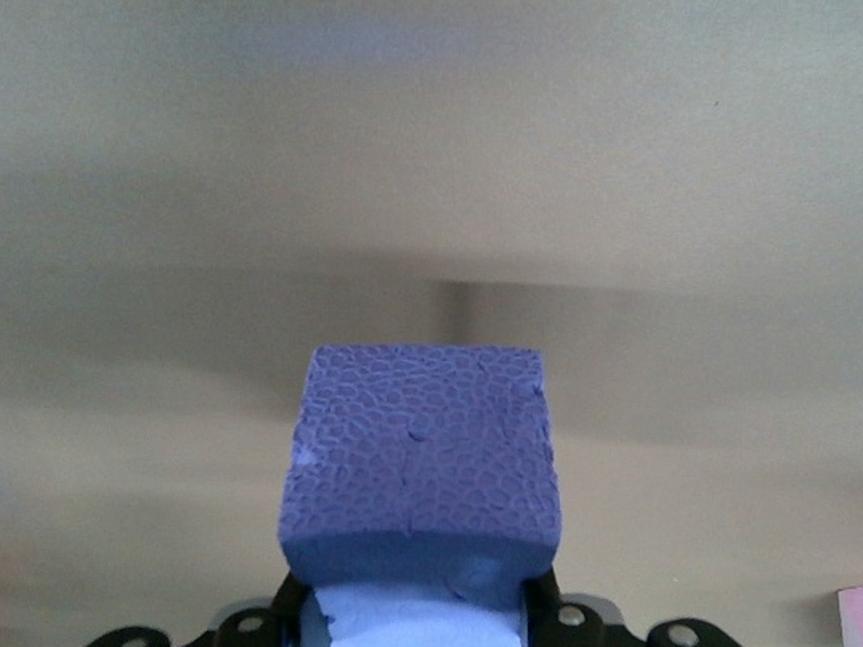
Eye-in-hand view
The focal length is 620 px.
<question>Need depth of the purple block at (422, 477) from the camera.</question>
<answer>Around 12.9 cm.</answer>
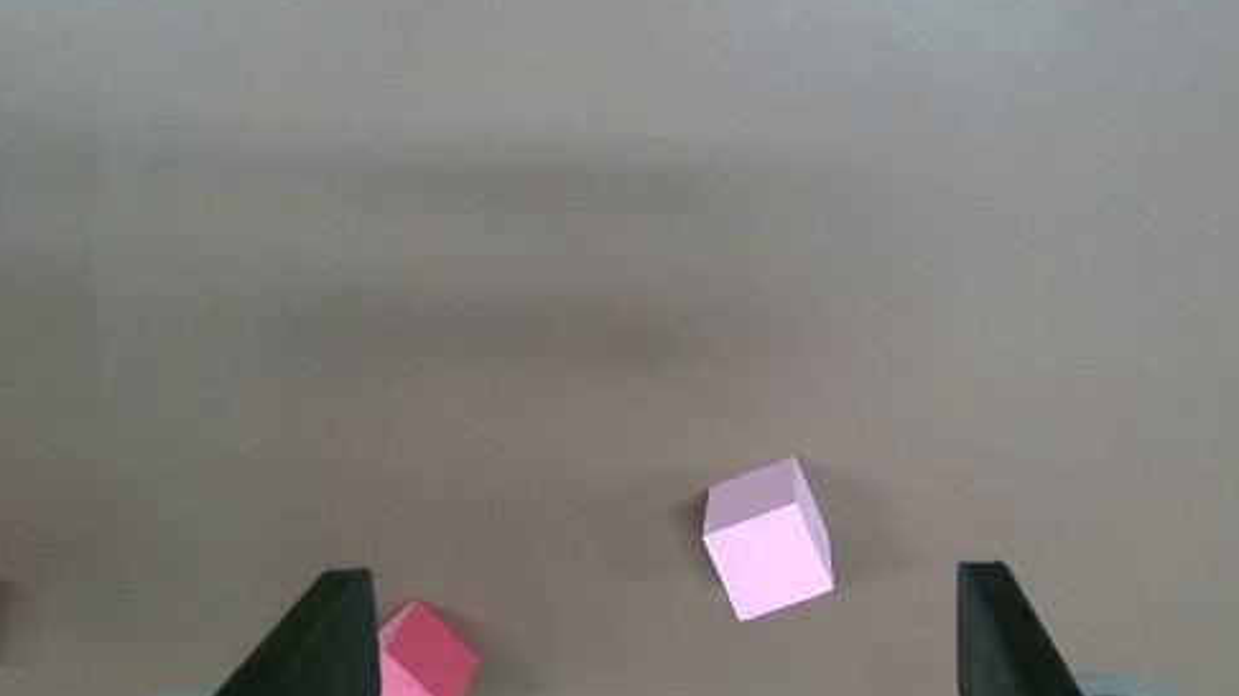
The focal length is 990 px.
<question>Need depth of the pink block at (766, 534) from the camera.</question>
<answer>Around 57.0 cm.</answer>
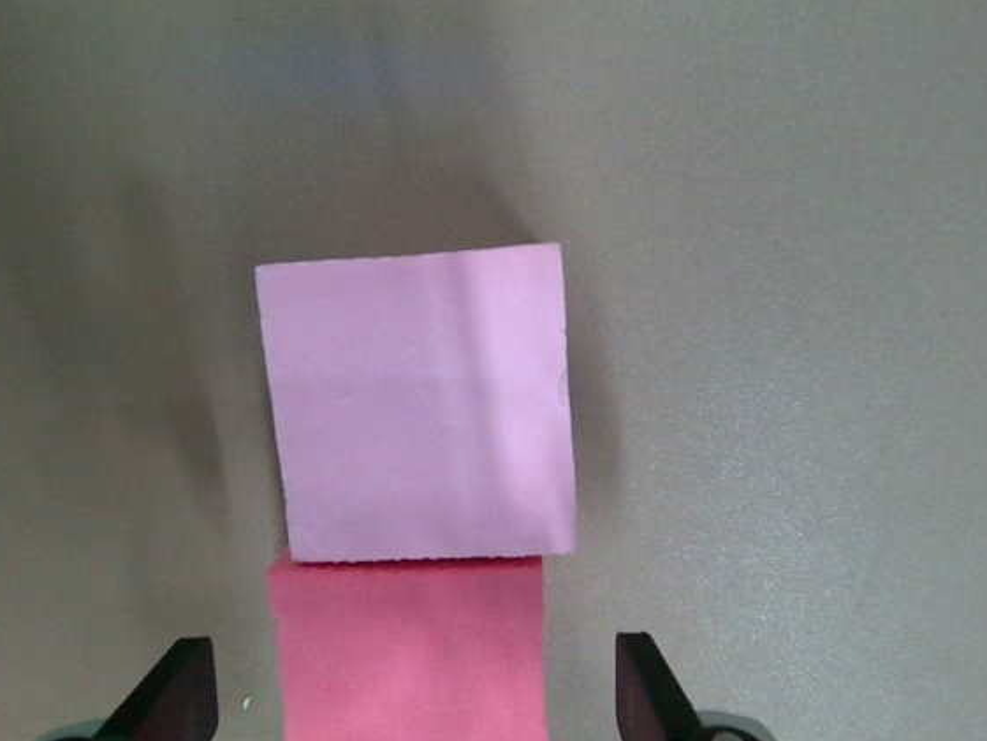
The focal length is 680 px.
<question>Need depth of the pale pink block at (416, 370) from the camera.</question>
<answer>Around 13.3 cm.</answer>
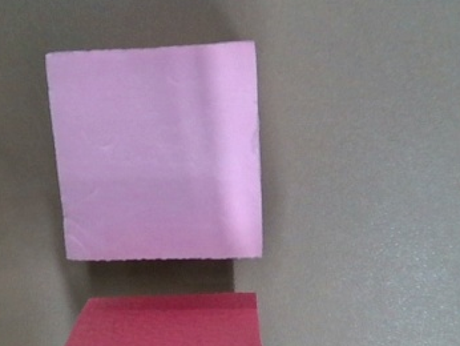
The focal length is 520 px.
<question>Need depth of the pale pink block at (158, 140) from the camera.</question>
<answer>Around 14.7 cm.</answer>
